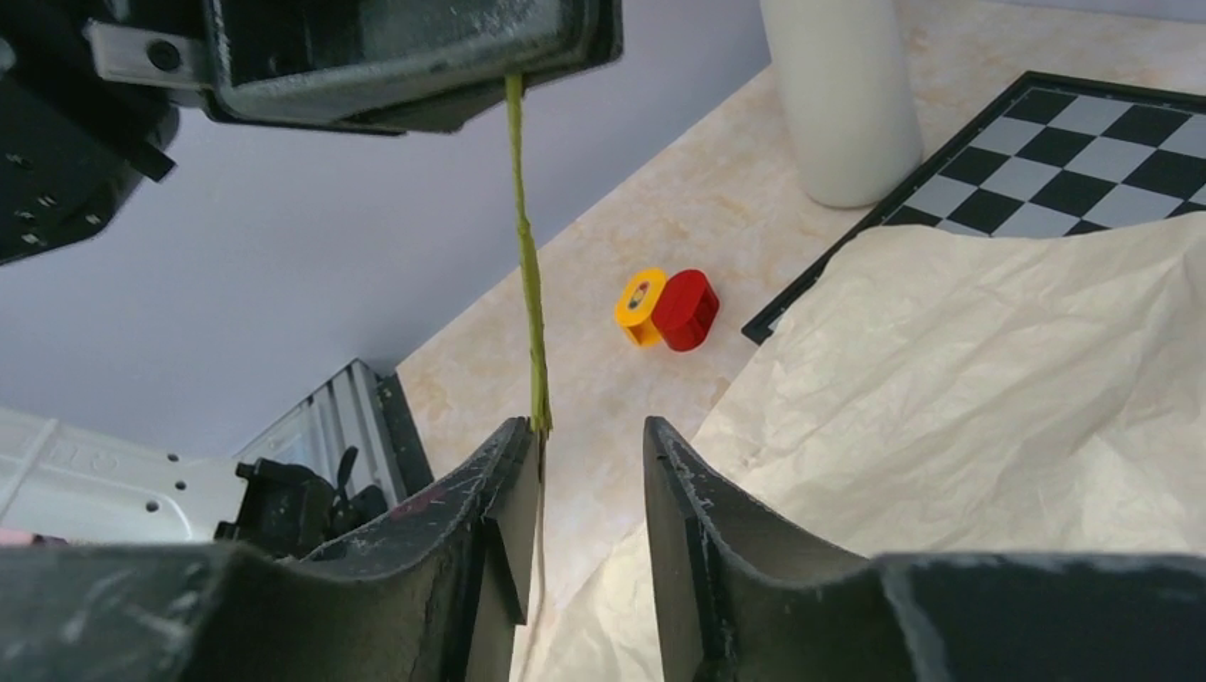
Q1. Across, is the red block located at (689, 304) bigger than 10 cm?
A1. No.

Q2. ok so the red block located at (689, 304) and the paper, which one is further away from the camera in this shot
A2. The red block is the more distant one.

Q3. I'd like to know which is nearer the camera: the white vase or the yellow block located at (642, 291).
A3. Closer: the white vase

